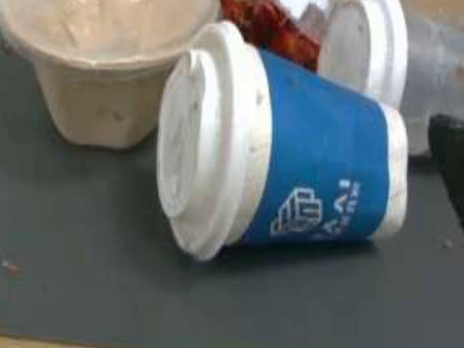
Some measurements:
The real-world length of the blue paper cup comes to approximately 130 mm.
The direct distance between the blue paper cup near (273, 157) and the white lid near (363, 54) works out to 127 mm.
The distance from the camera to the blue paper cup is 236 mm.
